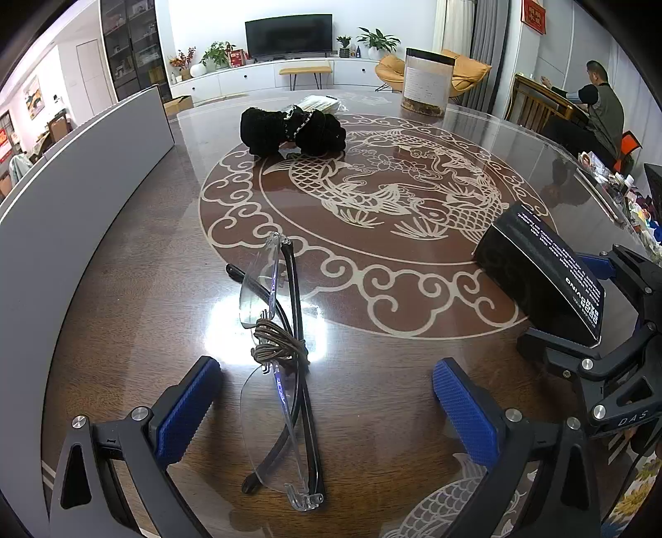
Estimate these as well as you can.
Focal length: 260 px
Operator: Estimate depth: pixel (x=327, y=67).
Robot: 68.8 in
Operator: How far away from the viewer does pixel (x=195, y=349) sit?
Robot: 4.3 in
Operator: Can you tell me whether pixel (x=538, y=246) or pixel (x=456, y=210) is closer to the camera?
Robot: Pixel (x=538, y=246)
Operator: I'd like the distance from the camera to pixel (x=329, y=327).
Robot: 4.6 in
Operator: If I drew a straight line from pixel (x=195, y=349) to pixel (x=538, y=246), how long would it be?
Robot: 7.6 in
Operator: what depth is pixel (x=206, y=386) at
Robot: 3.4 in
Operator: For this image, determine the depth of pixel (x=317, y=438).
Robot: 3.5 in
